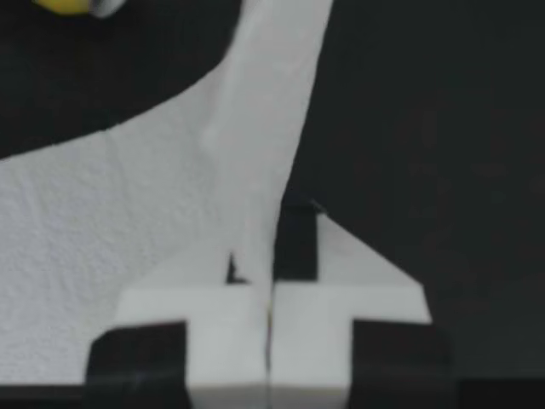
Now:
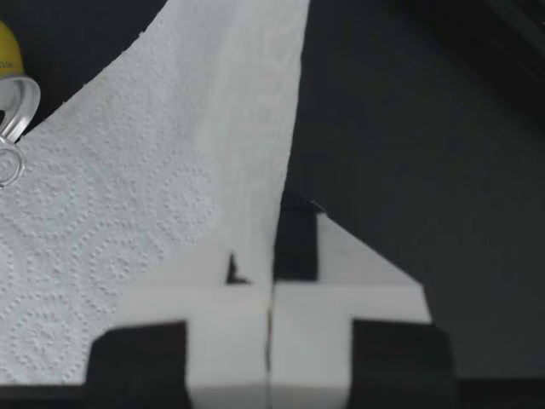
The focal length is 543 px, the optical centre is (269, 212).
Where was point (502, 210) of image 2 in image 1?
out of view
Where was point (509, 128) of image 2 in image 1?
out of view
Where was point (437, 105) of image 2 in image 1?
out of view
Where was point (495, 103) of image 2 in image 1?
out of view
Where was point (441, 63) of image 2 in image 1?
out of view
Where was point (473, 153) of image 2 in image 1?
out of view
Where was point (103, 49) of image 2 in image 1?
out of view
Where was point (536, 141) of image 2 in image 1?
out of view
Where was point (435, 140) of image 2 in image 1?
out of view
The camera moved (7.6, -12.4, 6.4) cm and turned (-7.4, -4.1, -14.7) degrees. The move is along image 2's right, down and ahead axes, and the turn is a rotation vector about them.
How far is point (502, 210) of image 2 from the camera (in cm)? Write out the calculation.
In image 1: out of view, so can't triangulate
Depth ≈ 21.5 cm
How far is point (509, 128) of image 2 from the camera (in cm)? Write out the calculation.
In image 1: out of view, so can't triangulate
Depth ≈ 21.8 cm
